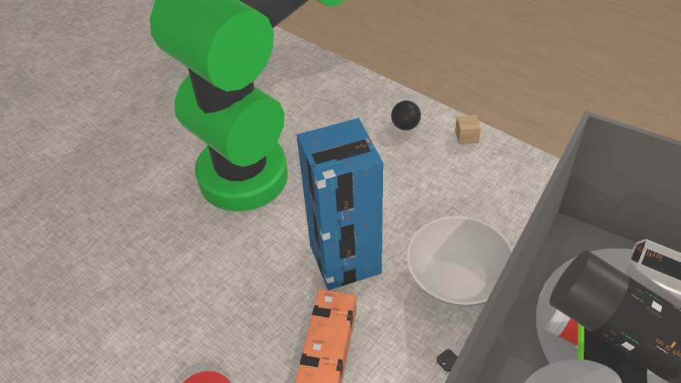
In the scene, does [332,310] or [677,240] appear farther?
[677,240]

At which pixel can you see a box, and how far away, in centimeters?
(343, 201), 68.5 centimeters

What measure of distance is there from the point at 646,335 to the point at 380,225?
287mm

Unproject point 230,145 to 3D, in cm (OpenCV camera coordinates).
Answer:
(-12.9, -5.4, 78.3)

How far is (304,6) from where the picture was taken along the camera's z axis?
2559 mm

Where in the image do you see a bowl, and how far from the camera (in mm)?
(457, 260), 814 mm

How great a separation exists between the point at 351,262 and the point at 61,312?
349 millimetres

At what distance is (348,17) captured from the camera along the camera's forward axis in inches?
98.51

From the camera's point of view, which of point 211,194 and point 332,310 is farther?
point 211,194

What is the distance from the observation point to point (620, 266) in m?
0.787

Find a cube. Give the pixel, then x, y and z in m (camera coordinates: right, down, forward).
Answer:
(467, 129), at (0.177, -0.086, 0.928)

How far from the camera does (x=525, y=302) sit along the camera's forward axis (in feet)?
2.537

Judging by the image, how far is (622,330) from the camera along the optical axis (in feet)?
1.880

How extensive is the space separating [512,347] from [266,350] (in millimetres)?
273

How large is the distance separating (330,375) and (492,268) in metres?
0.241

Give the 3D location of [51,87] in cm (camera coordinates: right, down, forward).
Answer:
(-46.2, -16.6, 106.8)

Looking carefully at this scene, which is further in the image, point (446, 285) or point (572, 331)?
point (446, 285)

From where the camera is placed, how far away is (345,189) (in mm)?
673

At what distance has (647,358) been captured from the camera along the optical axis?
57.6cm

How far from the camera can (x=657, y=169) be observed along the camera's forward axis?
734 mm

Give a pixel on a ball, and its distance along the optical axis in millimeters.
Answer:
[406,115], 940 millimeters
